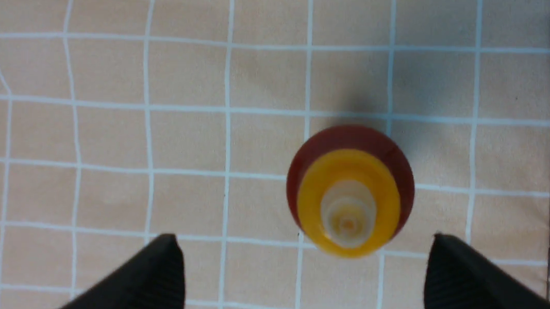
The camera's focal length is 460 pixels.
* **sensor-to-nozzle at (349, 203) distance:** 130 mm
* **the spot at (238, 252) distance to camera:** 285 mm
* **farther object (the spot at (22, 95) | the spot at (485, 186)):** The spot at (22, 95)
